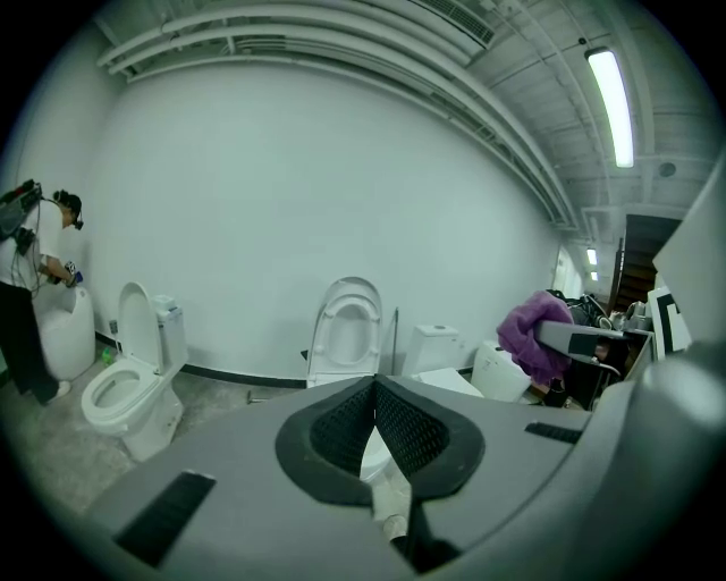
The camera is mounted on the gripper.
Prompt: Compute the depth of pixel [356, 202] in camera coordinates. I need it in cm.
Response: 113.5cm or so.

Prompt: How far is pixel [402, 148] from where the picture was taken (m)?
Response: 1.143m from the camera.

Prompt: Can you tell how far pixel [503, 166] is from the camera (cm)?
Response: 153.5cm or so.

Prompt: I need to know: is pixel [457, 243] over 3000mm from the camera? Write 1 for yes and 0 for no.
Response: 0

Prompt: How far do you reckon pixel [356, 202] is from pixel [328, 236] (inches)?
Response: About 12.5in.

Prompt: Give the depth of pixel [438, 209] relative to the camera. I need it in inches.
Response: Estimated at 53.0in.

